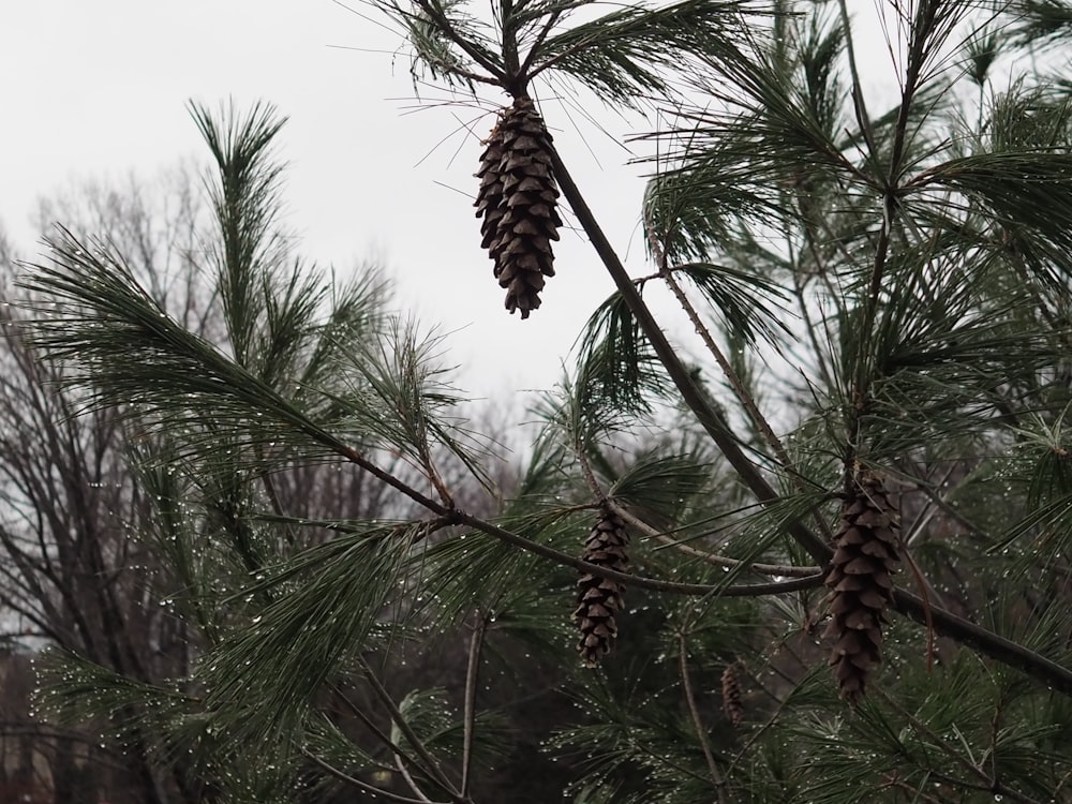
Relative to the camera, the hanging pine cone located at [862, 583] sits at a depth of 0.827 m.
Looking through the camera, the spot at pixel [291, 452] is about 0.932 m away.
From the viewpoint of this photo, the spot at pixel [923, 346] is 0.804 m away.
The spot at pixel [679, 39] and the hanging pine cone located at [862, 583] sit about 0.357 m from each other.
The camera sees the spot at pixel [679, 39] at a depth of 0.938 m.
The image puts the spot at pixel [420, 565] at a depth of 0.921 m.
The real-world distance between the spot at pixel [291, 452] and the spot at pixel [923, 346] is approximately 0.387 m.
